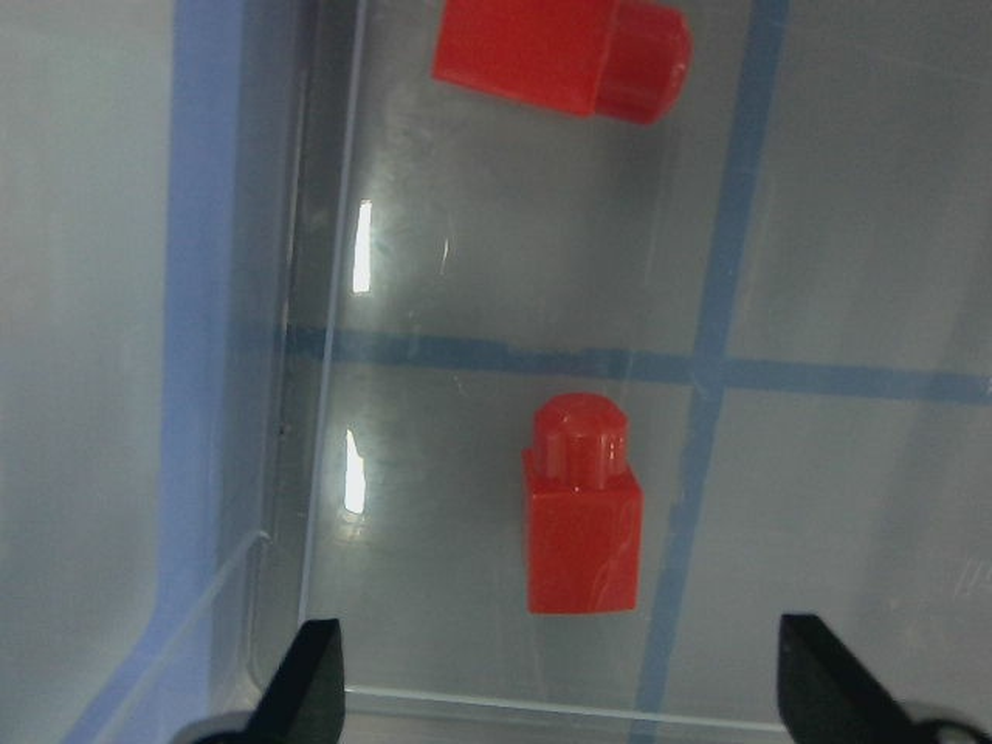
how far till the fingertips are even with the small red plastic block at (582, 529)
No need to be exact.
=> 4 cm.
